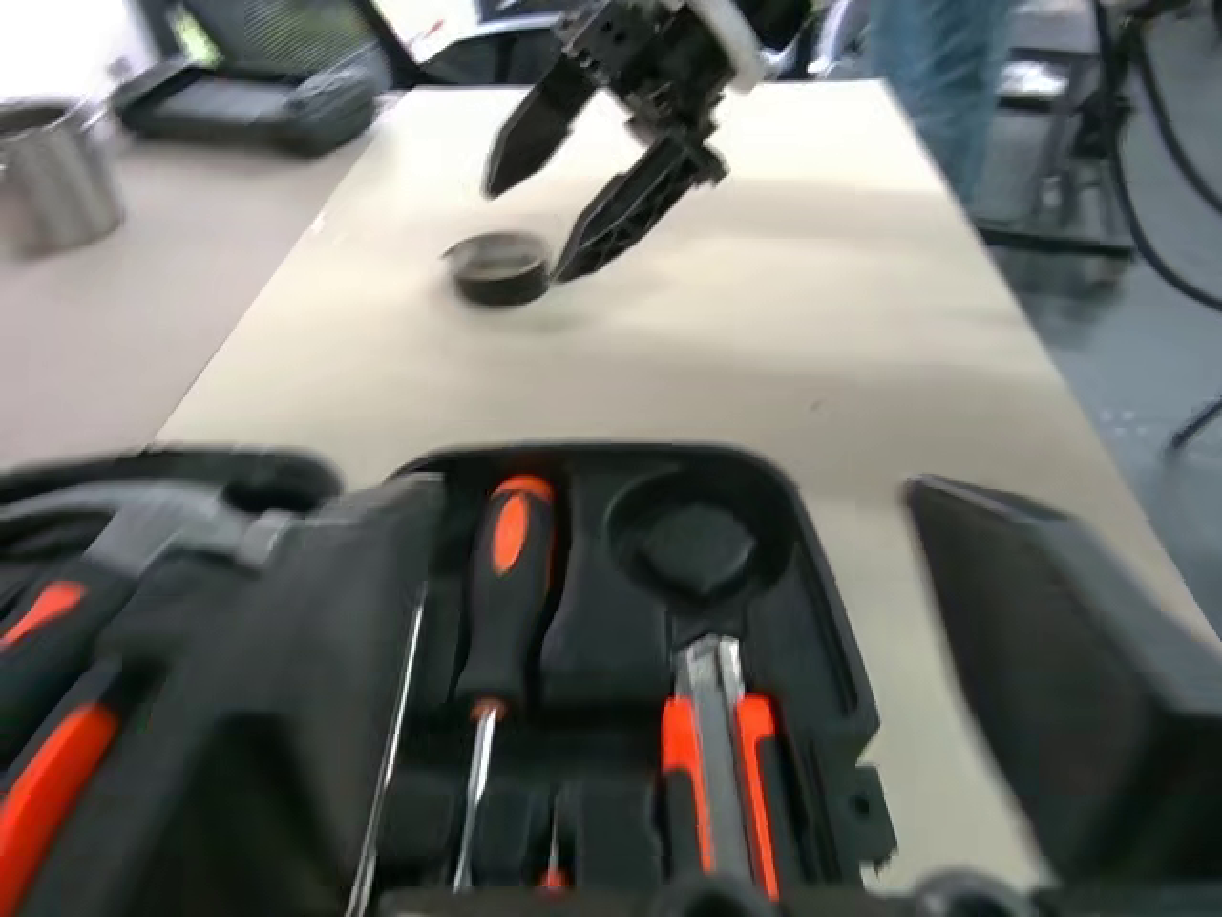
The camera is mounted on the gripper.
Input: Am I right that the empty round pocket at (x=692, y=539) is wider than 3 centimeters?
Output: yes
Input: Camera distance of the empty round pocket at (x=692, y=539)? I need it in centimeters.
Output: 23.8
